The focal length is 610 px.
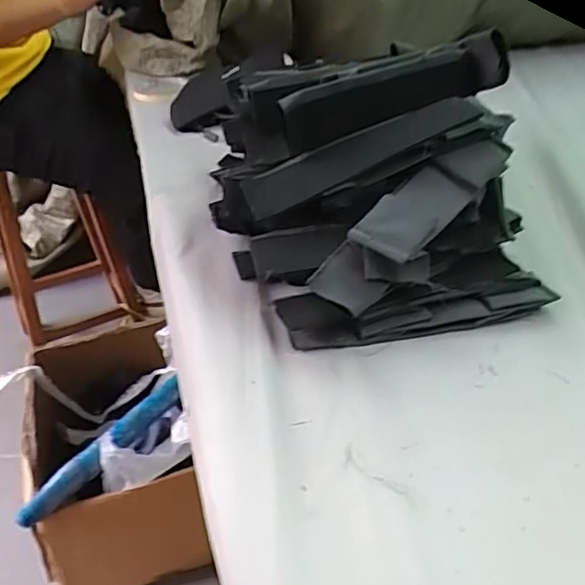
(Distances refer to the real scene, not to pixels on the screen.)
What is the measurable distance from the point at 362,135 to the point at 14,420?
115.7 cm

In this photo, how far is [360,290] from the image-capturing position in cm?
42.6

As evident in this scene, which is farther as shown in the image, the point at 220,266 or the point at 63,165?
the point at 63,165

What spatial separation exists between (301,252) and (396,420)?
14.7 centimetres

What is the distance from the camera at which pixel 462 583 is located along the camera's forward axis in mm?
300

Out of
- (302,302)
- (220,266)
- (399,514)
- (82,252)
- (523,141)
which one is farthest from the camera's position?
(82,252)

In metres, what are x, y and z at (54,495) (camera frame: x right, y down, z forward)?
(-0.341, 0.291, 0.868)

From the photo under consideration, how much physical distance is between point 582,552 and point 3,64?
3.918 ft

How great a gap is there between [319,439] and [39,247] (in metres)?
1.66

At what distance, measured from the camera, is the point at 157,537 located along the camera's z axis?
119.1 centimetres

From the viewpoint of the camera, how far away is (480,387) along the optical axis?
403mm

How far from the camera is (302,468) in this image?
35.3 centimetres

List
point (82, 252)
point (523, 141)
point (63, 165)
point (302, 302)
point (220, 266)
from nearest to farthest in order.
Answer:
point (302, 302)
point (220, 266)
point (523, 141)
point (63, 165)
point (82, 252)

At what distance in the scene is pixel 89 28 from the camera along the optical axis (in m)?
1.60

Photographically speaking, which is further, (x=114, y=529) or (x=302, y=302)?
(x=114, y=529)

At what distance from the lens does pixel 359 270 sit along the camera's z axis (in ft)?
1.42

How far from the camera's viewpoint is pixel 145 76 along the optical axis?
1.02 m

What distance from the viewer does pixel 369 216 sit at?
1.425 ft

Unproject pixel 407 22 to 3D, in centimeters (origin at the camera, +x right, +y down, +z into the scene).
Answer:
(16.8, -39.4, 88.5)

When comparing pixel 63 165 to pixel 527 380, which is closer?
pixel 527 380

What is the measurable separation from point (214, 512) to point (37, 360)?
0.97m

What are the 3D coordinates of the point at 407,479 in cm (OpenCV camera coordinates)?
(6.6, 10.8, 35.0)

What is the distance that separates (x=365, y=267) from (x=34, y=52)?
999 millimetres
